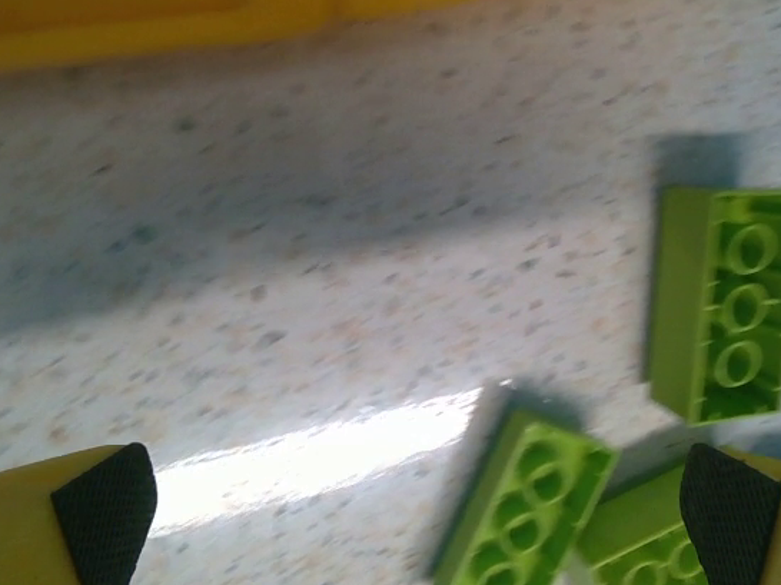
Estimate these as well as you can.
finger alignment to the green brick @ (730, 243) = right by 83 mm, up by 13 mm
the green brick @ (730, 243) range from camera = 147 mm
